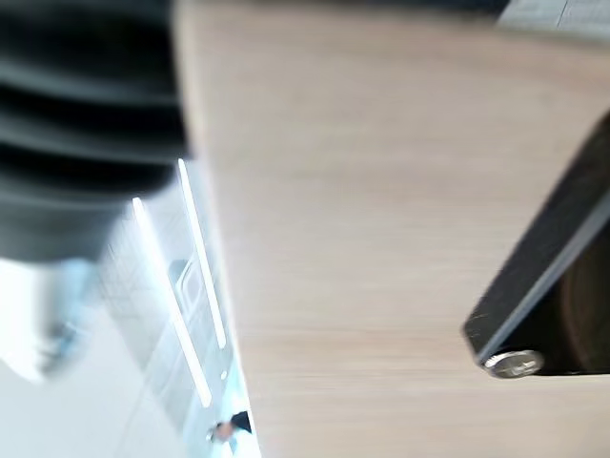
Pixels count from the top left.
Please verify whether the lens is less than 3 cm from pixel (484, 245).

No

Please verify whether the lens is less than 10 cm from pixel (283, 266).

Yes

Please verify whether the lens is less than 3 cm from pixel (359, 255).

No

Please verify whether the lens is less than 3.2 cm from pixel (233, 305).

No

